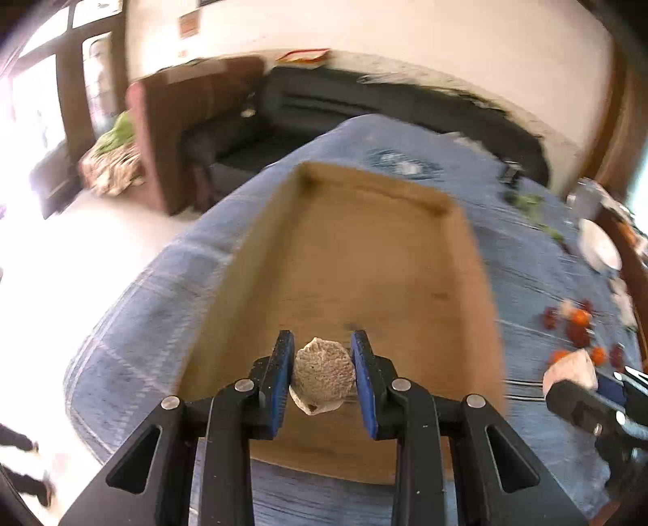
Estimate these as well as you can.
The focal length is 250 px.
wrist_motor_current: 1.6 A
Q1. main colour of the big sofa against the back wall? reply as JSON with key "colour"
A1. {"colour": "black"}

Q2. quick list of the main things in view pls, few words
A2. gripper, pale lump, shallow tray, cloth-covered table, sofa, small red and orange items

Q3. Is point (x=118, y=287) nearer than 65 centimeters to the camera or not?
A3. Nope

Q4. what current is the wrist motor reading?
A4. The wrist motor current reads 1.6 A.

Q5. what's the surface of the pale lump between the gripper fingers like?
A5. It looks rough and bumpy.

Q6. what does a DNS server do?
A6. It translates domain names into IP addresses.

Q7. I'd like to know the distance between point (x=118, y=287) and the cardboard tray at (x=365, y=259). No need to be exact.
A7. ~139 centimeters

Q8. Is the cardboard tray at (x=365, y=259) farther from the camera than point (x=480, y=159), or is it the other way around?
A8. Point (x=480, y=159)

